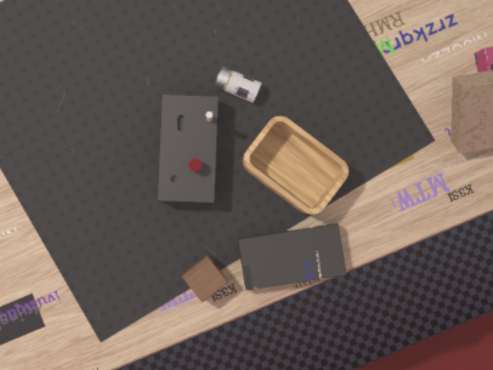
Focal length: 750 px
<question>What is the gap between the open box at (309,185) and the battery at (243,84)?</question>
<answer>30 mm</answer>
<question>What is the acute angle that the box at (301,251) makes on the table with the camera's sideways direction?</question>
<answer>9 degrees</answer>
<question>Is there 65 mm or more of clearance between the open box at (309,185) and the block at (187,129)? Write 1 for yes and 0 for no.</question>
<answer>0</answer>
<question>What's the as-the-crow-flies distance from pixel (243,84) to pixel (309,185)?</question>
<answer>143 mm</answer>
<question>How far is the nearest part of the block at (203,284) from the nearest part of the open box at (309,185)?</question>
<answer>107 mm</answer>
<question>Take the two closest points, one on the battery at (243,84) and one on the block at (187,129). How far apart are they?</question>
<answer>12 mm</answer>
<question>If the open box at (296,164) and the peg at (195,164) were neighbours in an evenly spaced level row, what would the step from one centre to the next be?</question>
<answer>114 mm</answer>
